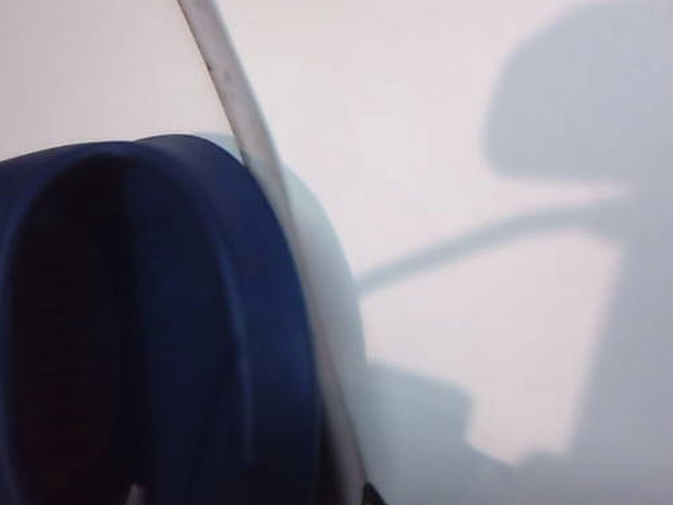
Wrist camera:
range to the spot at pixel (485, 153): 4.5 inches
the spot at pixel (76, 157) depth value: 5.3 inches
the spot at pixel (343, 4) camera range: 5.4 inches
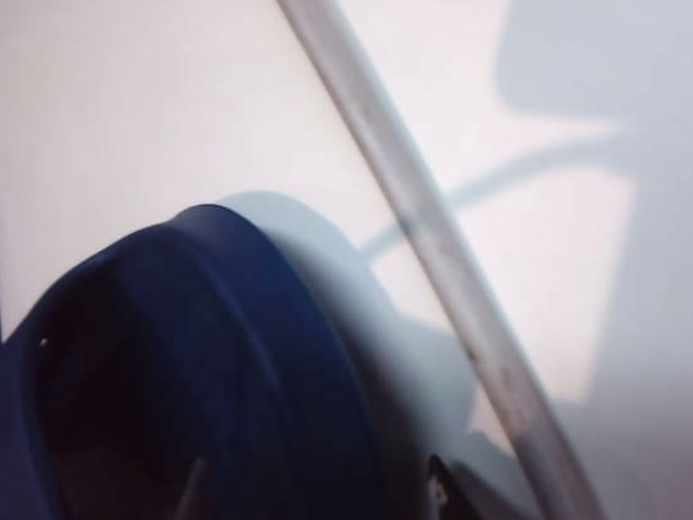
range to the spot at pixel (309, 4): 4.9 inches
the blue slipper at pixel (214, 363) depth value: 4.9 inches
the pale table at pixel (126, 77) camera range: 7.4 inches
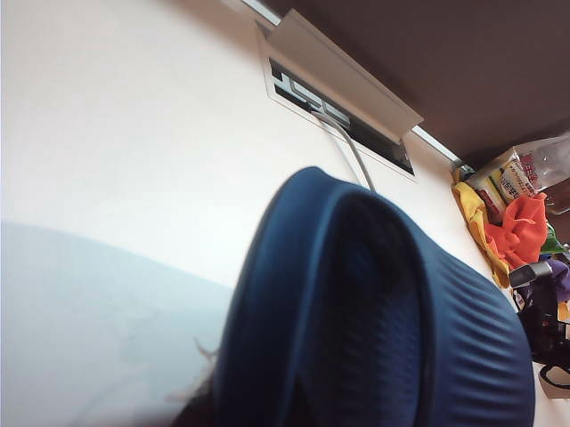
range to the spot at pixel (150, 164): 12.2 inches
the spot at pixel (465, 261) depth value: 30.4 inches
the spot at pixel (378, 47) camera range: 24.1 inches
